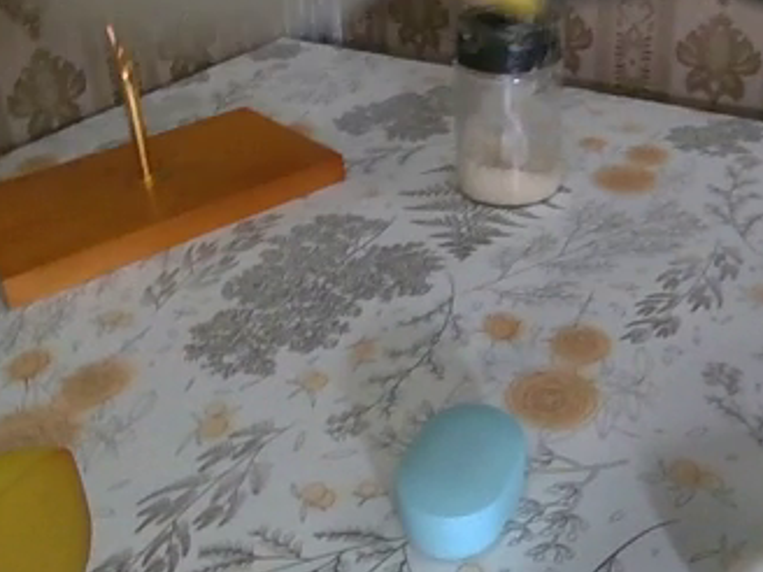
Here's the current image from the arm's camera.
Prompt: How wide must the gripper open to fit around the pale blue charging case at (461,477) (mm)?
Response: 42 mm

Prompt: What distance is the pale blue charging case at (461,477) from the camera at (mm)?
Response: 313 mm

